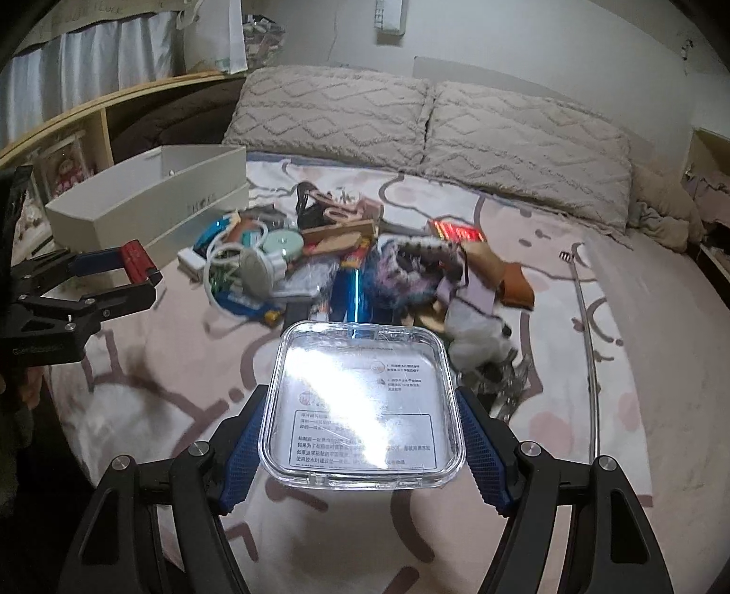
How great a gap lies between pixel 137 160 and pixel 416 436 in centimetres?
66.5

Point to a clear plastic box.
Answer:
(362, 406)

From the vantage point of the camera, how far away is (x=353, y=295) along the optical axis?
0.261 m

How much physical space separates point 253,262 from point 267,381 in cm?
12.2

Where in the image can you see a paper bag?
[216, 31]

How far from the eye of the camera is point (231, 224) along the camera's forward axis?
35.9cm

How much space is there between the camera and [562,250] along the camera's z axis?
428 mm

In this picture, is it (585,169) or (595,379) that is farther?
(585,169)

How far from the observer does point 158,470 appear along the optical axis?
0.058 m

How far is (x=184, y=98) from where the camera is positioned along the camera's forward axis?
623 mm

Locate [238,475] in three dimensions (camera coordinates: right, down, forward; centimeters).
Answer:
(-3.7, 5.2, 6.8)

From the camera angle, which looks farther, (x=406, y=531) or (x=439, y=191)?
(x=439, y=191)

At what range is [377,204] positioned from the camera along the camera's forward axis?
417mm

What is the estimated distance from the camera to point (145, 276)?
5.85 inches

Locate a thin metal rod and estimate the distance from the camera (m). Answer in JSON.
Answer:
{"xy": [587, 330], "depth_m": 0.278}

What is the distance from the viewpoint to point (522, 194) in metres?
0.648

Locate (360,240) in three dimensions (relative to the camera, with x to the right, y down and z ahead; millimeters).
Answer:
(-6, -65, 331)

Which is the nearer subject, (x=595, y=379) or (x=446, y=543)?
(x=446, y=543)

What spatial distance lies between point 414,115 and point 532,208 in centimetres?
42.5

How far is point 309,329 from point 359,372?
32 millimetres
